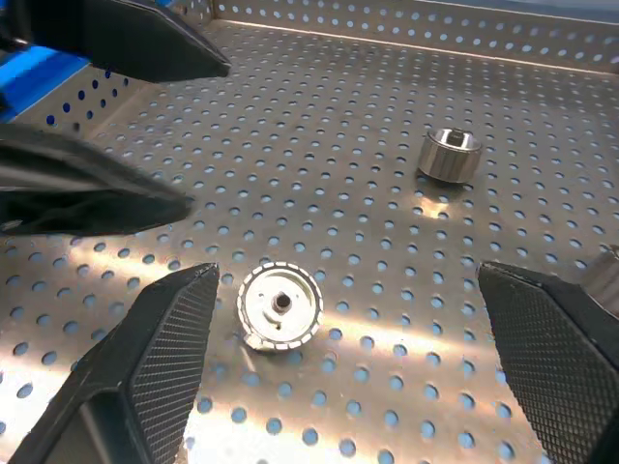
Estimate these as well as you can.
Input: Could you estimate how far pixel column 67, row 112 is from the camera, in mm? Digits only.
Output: 302
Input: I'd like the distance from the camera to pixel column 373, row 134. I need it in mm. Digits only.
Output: 340
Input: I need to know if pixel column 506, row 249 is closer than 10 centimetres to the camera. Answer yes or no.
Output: no
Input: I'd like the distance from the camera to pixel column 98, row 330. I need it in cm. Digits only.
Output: 21.3
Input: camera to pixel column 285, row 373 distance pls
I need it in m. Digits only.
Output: 0.201
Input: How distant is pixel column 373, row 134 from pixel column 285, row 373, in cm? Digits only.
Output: 22.4
